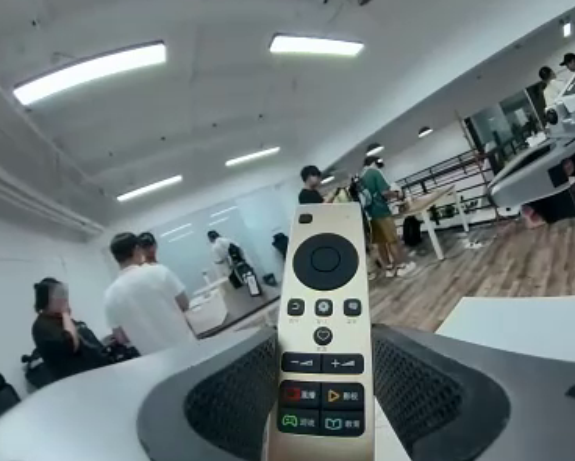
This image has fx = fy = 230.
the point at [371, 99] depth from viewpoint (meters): 3.69
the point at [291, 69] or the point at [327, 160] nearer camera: point at [291, 69]
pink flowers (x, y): no pink flowers in this image
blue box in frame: 0
